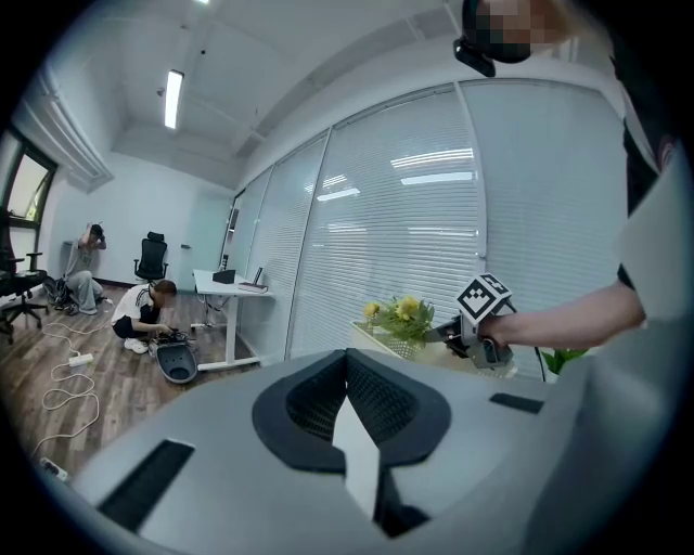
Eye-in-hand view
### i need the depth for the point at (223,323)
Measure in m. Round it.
1.95 metres

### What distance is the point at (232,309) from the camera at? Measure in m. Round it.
1.19 metres

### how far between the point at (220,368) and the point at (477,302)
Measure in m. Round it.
1.77 metres

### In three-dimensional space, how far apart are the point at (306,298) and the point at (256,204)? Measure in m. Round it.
1.77 metres

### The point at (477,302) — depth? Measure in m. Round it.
0.22 metres

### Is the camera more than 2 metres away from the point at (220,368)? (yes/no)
no

